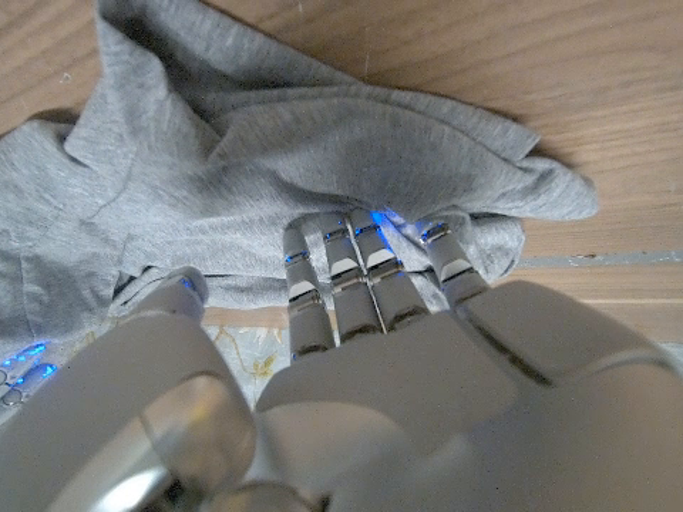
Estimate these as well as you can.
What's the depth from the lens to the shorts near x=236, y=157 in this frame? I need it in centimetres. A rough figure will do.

12 centimetres.

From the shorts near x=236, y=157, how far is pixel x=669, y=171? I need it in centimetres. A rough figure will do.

19 centimetres.

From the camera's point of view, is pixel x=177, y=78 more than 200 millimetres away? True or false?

False.

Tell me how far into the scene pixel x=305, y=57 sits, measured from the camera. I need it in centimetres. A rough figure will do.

11 centimetres.

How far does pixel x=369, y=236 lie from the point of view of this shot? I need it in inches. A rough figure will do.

5 inches.

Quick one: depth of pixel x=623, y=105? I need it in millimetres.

122 millimetres.

